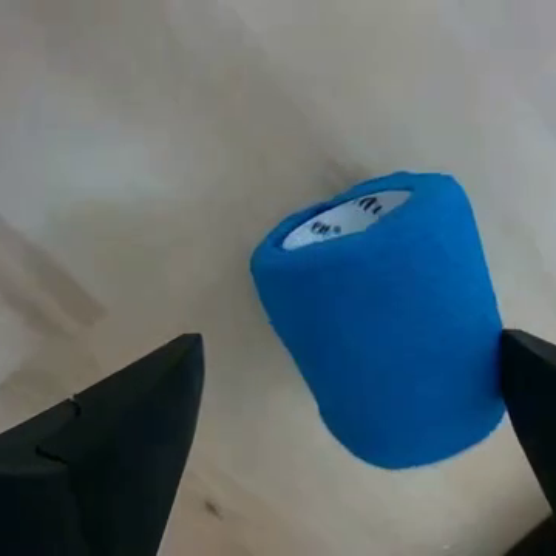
To point straight at the blue roll at [369, 271], the robot's hand shifts in its camera picture up.
